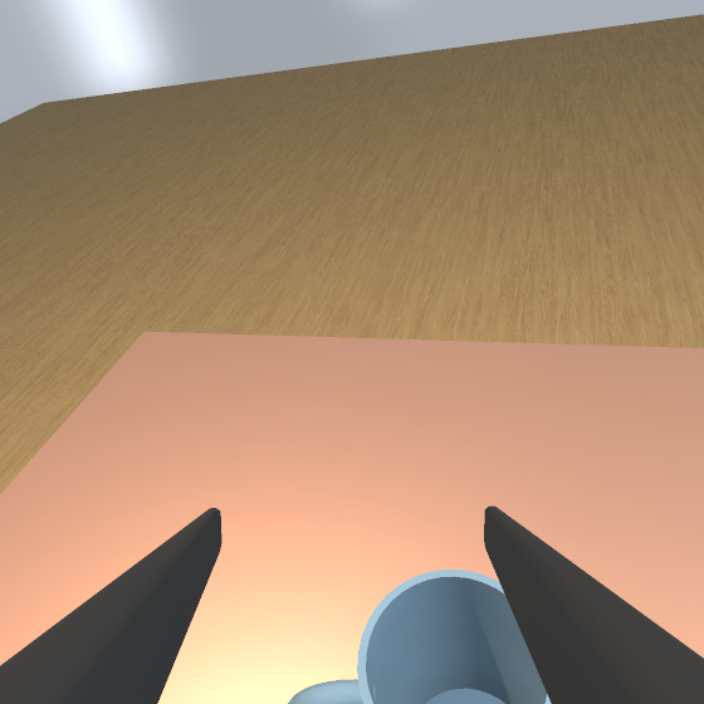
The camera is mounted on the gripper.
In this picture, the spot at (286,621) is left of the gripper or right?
left

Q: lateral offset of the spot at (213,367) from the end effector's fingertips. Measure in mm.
left by 126 mm

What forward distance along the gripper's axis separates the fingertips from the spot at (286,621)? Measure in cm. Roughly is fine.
16 cm

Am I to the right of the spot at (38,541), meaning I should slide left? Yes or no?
yes

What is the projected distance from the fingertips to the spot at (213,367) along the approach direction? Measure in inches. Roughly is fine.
15 in

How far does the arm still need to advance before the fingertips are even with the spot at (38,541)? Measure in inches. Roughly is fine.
10 in

